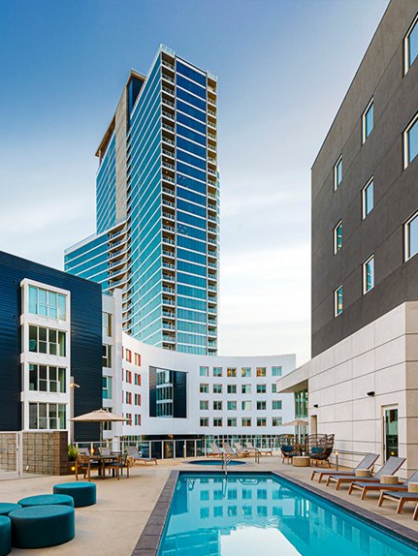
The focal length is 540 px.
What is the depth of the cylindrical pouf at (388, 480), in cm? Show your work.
Edge pixels: (379, 480), (398, 480)
Real size ≈ 39.8 cm
Size in the image = 398 - 379 = 19 px
Depth = focal length × real size / size in the image = 540 × 39.8 / 19 = 1131.2 cm
